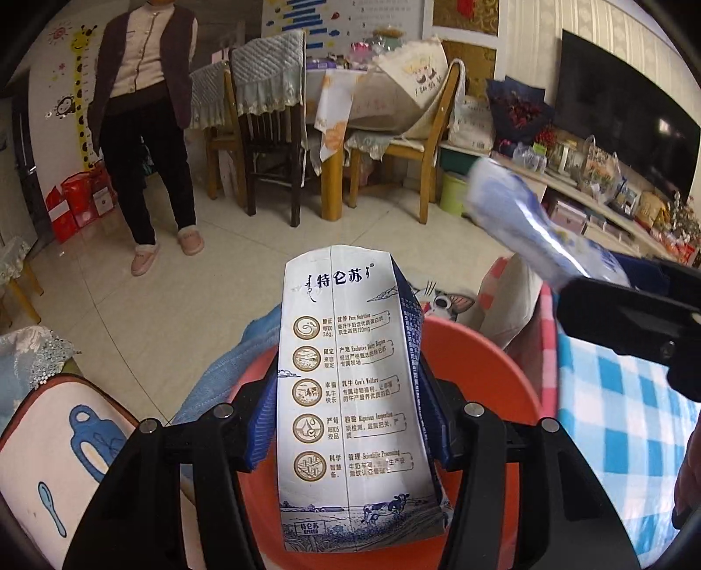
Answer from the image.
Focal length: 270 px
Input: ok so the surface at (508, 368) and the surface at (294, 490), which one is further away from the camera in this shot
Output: surface at (508, 368)
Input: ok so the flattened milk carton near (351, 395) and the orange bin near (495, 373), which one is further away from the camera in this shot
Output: orange bin
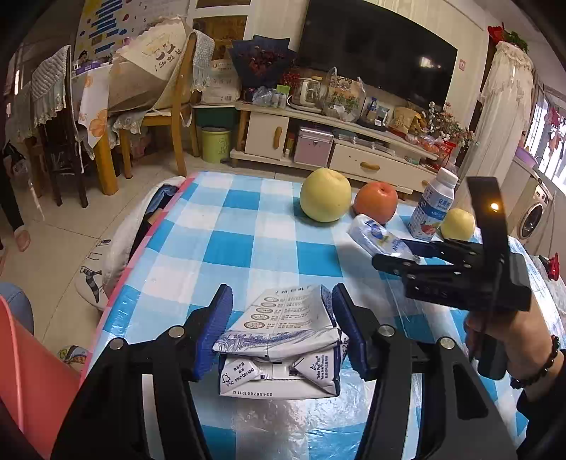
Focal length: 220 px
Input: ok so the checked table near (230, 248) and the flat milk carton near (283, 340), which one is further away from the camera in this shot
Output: checked table
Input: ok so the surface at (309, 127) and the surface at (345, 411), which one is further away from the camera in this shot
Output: surface at (309, 127)
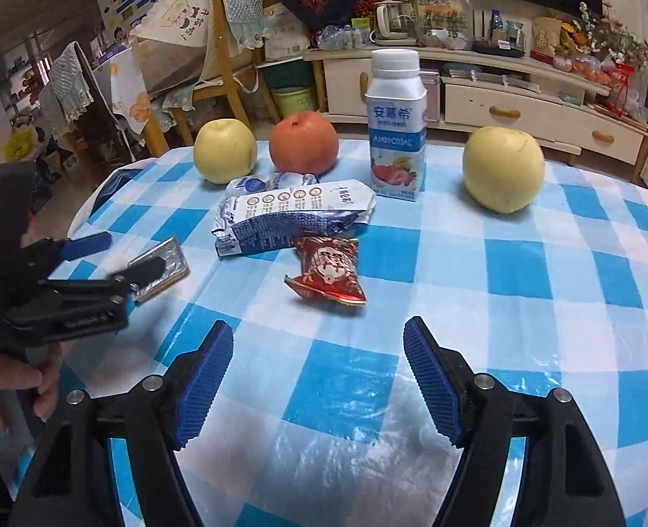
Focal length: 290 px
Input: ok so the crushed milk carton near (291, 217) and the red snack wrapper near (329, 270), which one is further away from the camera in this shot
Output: crushed milk carton
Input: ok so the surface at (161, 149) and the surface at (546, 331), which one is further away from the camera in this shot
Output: surface at (161, 149)
